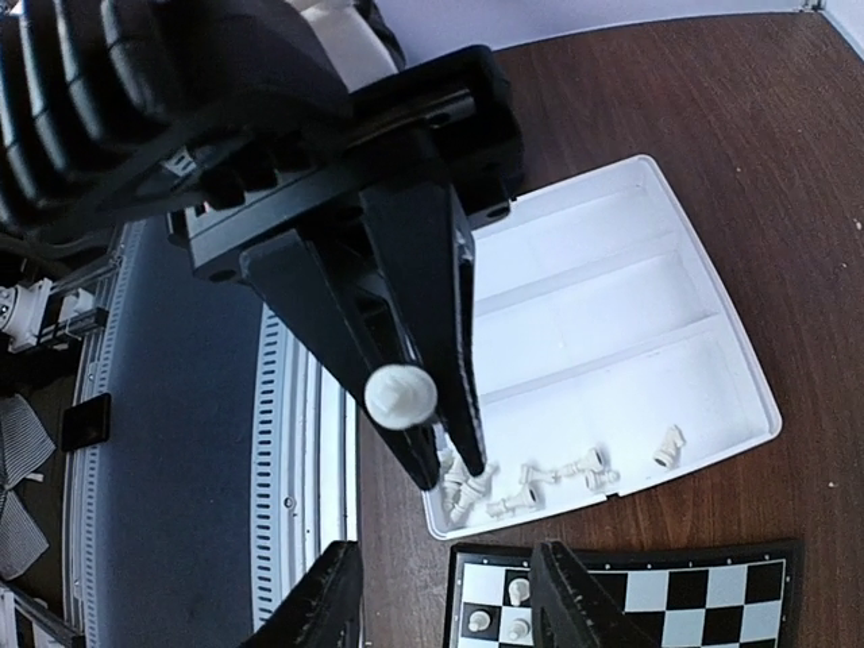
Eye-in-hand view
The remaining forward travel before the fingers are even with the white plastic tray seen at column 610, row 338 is 10.5 in.
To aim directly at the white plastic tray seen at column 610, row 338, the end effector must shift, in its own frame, down.
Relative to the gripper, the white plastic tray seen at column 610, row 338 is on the right.
